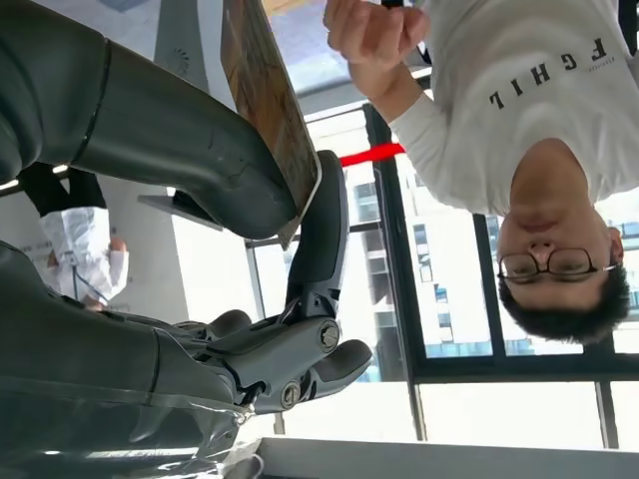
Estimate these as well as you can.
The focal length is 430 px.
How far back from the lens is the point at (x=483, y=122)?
approximately 0.816 m
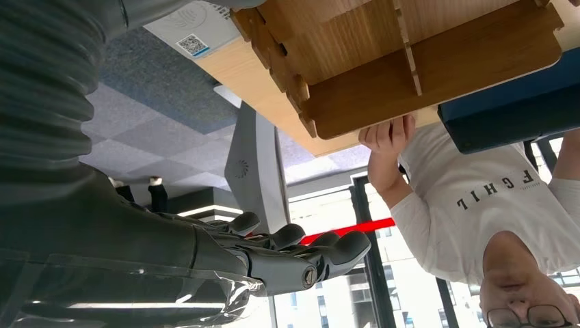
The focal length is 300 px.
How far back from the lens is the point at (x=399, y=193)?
approximately 0.826 m
